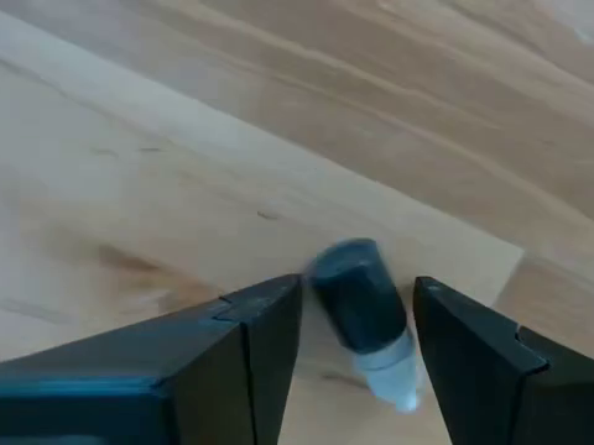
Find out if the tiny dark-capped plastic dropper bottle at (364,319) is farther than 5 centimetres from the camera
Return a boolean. true
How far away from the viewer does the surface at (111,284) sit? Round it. The camera is 12 centimetres from the surface at (111,284).
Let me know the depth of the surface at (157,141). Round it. Approximately 11 centimetres.
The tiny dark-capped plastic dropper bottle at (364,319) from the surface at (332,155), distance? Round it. It's about 5 centimetres.
